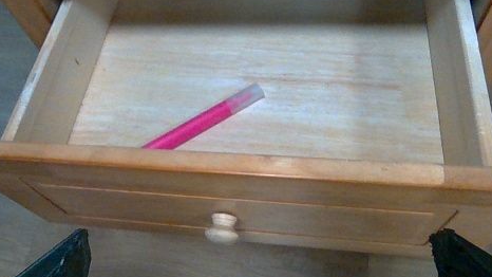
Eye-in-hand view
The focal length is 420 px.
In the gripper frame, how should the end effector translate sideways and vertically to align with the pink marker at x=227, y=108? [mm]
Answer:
It's 2 mm to the left and 91 mm down in the gripper's frame.
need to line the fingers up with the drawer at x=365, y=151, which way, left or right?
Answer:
Right, no doubt.
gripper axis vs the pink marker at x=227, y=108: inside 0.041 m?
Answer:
no
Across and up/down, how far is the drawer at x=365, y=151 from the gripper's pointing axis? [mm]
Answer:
The sideways and vertical offset from the gripper's axis to the drawer at x=365, y=151 is 112 mm to the right and 109 mm down.
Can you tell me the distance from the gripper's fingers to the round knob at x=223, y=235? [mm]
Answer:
191 mm away.
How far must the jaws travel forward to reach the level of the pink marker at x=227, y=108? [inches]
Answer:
10.6 in.
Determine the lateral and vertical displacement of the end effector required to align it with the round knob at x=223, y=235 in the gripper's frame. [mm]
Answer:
Aligning the claw with the round knob at x=223, y=235 in the gripper's own frame takes 6 mm to the left and 127 mm down.
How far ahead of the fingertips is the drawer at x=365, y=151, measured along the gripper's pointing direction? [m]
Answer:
Looks like 0.224 m.
